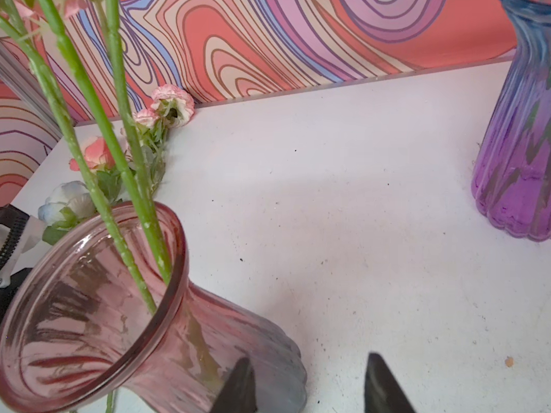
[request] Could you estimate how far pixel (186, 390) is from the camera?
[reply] Pixel (186, 390) sits about 8.1 inches away.
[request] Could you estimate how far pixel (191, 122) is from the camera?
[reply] Pixel (191, 122) sits about 25.4 inches away.
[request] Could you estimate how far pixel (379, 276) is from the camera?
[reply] Pixel (379, 276) sits about 13.9 inches away.
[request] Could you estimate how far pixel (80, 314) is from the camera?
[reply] Pixel (80, 314) sits about 8.0 inches away.
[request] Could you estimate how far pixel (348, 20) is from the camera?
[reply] Pixel (348, 20) sits about 20.0 inches away.
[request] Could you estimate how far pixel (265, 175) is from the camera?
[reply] Pixel (265, 175) sits about 19.5 inches away.
